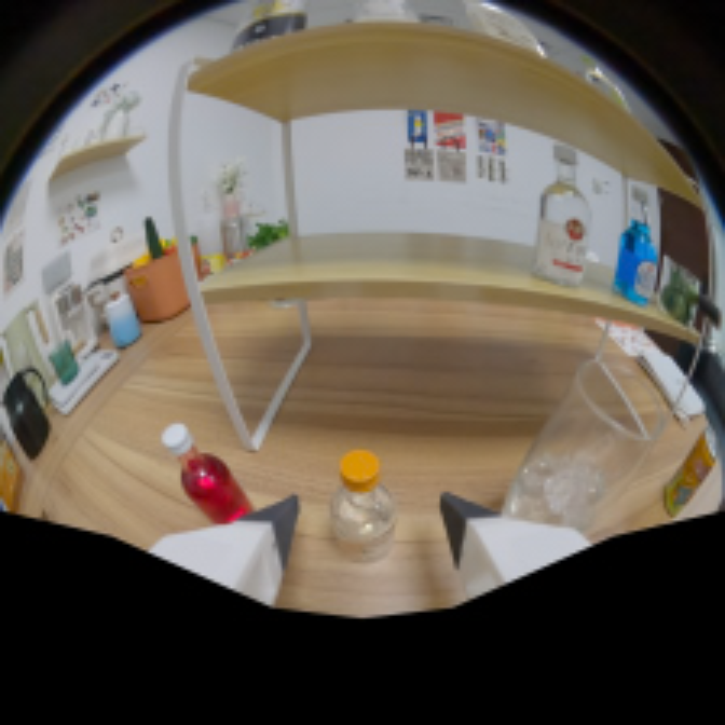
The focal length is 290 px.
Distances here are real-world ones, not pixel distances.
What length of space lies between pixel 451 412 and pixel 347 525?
186 millimetres

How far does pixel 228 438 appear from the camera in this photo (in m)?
0.26

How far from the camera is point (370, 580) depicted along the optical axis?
0.15 metres

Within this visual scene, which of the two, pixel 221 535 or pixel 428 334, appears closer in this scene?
pixel 221 535

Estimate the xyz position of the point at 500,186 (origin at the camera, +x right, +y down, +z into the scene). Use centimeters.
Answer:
(92.6, -120.5, 145.1)

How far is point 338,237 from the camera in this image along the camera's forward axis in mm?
283

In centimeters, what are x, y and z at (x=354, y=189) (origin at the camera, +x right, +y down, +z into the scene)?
(-5.5, -116.1, 161.6)

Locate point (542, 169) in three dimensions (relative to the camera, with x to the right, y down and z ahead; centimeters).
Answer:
(126.5, -137.4, 129.4)

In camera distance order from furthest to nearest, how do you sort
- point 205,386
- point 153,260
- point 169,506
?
point 153,260
point 205,386
point 169,506

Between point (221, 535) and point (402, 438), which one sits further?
point (402, 438)

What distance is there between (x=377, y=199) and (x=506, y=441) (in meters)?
1.82

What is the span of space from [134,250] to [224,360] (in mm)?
526

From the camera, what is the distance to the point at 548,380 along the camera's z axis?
0.32 meters

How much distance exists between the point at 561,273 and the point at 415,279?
0.320 feet

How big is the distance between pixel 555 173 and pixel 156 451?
241.1cm

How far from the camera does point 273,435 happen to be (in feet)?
0.87

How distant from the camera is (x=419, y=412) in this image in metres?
0.29

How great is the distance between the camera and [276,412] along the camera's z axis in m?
0.29

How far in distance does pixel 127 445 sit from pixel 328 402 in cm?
25.9

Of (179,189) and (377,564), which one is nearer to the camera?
(179,189)

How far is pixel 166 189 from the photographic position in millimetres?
747

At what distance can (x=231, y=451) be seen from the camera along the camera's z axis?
0.805 feet

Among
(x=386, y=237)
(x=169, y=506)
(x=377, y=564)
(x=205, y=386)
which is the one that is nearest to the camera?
(x=377, y=564)
